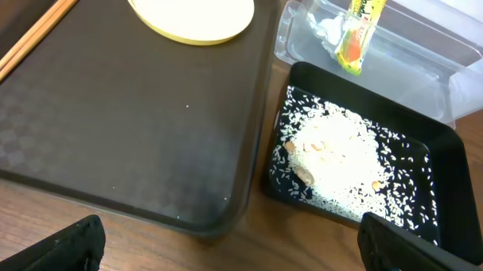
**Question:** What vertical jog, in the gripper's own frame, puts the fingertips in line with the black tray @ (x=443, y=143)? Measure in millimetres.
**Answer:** Move 83mm down.

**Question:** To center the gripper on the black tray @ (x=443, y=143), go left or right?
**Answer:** From what I can see, right.

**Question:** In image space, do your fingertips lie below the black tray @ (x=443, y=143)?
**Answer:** Yes.

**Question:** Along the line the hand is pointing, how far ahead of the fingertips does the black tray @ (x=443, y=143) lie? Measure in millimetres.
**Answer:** That'd be 262mm.

